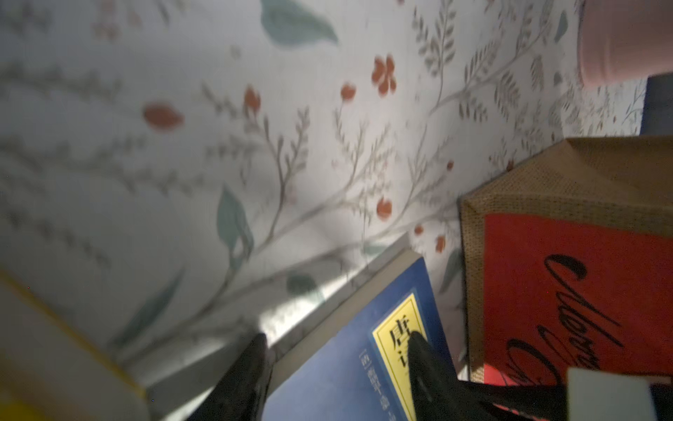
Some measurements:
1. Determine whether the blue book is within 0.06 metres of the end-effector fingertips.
yes
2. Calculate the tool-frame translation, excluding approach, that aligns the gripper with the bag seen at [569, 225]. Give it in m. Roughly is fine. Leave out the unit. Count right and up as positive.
(0.12, 0.03)
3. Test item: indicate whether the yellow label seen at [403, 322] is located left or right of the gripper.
right
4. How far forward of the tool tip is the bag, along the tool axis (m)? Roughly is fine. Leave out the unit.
0.04
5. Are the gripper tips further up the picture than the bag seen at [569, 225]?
no
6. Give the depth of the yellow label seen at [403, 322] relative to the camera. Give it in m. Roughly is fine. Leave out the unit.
0.13
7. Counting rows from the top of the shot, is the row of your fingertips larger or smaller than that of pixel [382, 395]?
smaller
